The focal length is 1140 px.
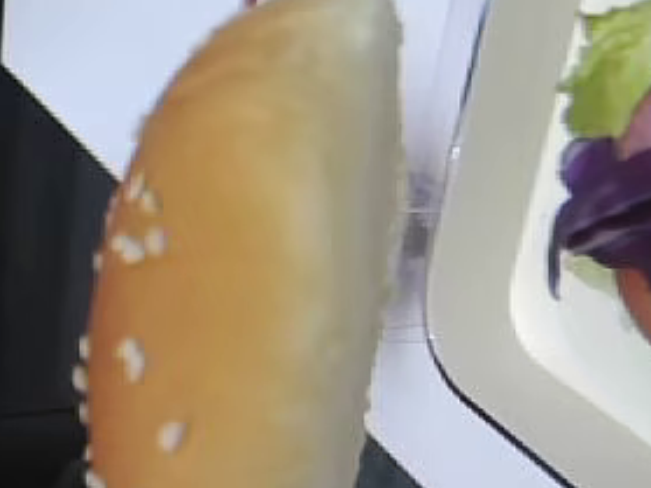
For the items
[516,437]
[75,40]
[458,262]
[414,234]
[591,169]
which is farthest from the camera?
[75,40]

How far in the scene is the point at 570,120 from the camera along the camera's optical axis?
0.865ft

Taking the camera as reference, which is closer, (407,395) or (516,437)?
(516,437)

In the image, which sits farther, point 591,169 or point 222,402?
point 591,169

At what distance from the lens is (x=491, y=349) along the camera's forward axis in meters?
0.340

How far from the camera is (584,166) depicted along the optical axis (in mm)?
257

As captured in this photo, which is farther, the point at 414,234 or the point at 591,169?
the point at 414,234

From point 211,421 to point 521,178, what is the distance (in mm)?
258

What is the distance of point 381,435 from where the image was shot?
410 millimetres

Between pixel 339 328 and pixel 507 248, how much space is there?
257 mm

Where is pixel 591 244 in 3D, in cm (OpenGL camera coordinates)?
(5.4, 0.0, -24.3)

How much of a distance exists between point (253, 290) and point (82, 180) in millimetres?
2792

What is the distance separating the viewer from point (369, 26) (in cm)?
10.1

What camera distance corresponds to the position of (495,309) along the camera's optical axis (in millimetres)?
344

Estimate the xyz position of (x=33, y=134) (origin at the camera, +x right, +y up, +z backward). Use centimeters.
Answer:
(-80.9, 30.6, -309.8)

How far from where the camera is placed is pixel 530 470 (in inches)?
13.61

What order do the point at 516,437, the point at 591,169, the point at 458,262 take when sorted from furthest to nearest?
the point at 458,262
the point at 516,437
the point at 591,169

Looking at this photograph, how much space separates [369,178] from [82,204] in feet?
9.160

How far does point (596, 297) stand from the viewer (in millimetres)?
318

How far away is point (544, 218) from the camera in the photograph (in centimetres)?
33.1

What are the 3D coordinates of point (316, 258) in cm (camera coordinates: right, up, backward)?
(-0.1, -0.1, -8.7)

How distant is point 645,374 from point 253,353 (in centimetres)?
23.9
